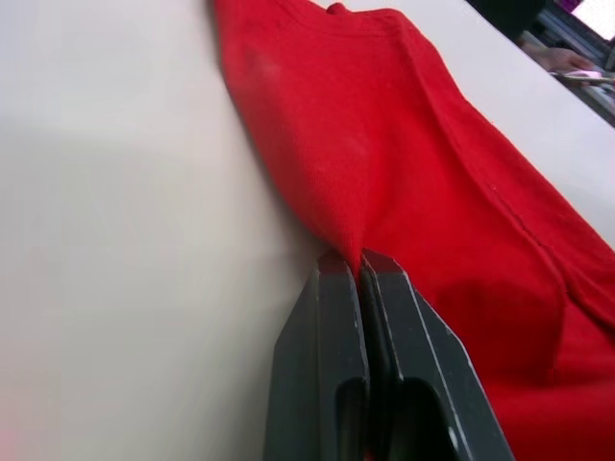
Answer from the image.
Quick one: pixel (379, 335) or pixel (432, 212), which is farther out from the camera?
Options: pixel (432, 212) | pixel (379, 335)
pixel (432, 212)
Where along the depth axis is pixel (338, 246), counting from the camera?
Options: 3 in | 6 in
3 in
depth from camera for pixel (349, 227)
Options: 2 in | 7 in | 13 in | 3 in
3 in
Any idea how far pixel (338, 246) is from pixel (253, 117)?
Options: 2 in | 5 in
2 in
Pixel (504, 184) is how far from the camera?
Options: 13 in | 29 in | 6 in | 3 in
6 in
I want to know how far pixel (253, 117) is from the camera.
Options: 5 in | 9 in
5 in
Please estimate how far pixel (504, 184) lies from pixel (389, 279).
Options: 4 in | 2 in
4 in
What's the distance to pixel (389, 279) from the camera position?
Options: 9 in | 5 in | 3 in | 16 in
3 in
